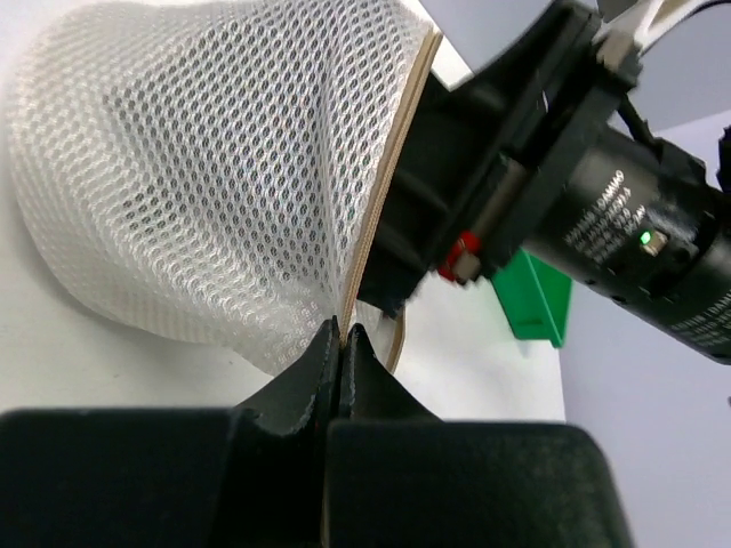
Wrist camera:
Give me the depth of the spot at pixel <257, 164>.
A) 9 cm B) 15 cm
B
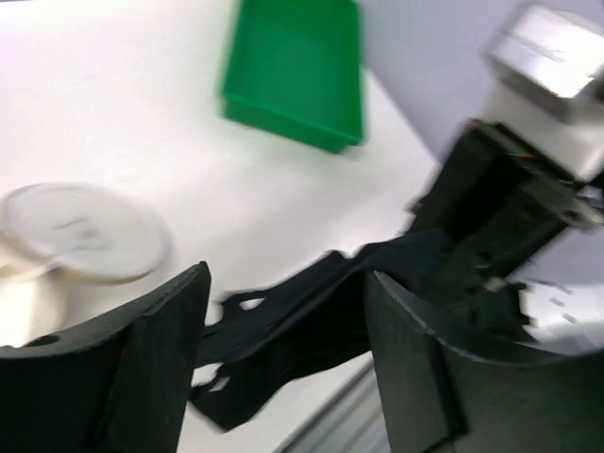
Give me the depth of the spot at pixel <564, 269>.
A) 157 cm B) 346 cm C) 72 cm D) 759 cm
C
